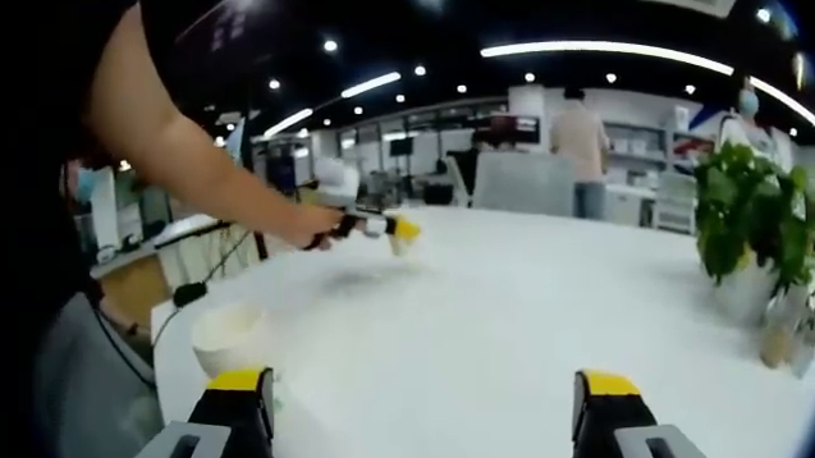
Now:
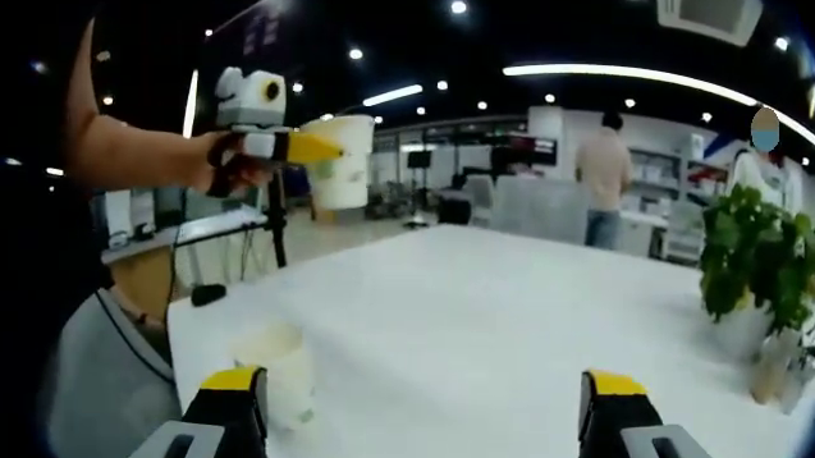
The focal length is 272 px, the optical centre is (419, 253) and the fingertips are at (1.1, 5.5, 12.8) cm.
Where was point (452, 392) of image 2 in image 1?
[439, 374]
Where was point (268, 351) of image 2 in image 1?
[225, 334]
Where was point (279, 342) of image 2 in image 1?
[237, 324]
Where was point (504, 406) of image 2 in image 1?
[495, 389]
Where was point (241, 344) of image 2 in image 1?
[201, 331]
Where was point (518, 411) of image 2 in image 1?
[510, 394]
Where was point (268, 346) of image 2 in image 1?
[225, 329]
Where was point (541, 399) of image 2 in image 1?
[535, 380]
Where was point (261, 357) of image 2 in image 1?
[219, 341]
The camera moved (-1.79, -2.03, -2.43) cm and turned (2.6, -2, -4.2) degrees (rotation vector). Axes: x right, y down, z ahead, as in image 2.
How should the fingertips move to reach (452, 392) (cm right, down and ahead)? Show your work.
Same point in image 1: (439, 374)
Lens distortion: too large to triangulate
Estimated depth ≈ 28.7 cm
Right of the camera ≈ 3.8 cm
Down from the camera ≈ 16.3 cm
Offset = (right, down, depth) - fingertips = (3.8, 16.3, 28.7) - (1.1, 5.5, 12.8) = (2.7, 10.8, 15.9) cm
Would closing now pinch that exact spot? no
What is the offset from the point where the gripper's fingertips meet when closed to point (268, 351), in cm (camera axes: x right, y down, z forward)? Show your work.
Same point in image 1: (225, 334)
Lens distortion: too large to triangulate
Estimated depth ≈ 19.7 cm
Right of the camera ≈ -13.1 cm
Down from the camera ≈ 8.5 cm
Offset = (right, down, depth) - fingertips = (-13.1, 8.5, 19.7) - (1.1, 5.5, 12.8) = (-14.2, 3.0, 6.9) cm
Would closing now pinch that exact spot? no
